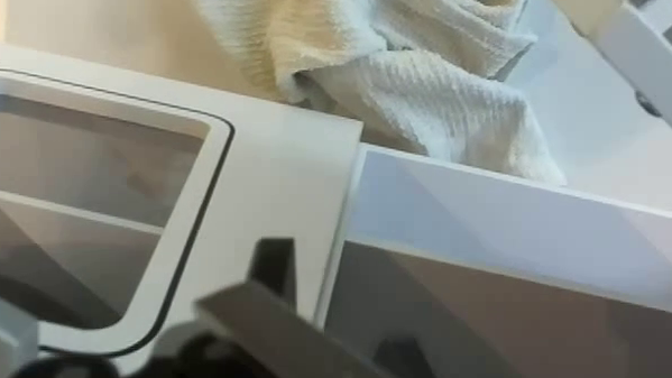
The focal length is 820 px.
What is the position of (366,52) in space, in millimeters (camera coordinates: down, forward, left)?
(-72, 426, -16)

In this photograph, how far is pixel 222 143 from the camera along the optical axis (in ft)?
1.241

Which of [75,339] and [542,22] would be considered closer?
[75,339]

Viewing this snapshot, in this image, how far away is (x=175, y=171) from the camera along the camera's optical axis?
40.3cm

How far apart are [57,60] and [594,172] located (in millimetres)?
317

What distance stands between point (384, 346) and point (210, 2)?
221 mm

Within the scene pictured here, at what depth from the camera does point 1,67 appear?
413mm

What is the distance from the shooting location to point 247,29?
469mm

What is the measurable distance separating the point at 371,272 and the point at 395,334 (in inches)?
1.19

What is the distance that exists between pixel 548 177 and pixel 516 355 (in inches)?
6.65

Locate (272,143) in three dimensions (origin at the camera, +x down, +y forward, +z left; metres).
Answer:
(-0.022, 0.391, 0.030)

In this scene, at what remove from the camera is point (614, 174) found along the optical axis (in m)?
0.500

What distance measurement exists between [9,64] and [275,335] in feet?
1.170

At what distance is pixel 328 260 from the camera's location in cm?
29.8

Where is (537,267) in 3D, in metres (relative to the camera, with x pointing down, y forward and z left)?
(0.044, 0.457, -0.112)

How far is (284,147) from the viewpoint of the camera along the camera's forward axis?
38.8 centimetres

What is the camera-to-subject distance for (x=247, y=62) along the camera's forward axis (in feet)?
1.553

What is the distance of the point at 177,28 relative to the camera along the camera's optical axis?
1.616 ft

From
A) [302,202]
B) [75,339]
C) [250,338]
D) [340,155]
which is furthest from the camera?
[340,155]

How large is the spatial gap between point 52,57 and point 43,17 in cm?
7.6

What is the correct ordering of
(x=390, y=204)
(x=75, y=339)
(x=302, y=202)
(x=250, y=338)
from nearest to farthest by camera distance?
(x=250, y=338)
(x=75, y=339)
(x=302, y=202)
(x=390, y=204)

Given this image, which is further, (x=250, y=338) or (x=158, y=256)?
(x=158, y=256)

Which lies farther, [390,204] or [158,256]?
[390,204]
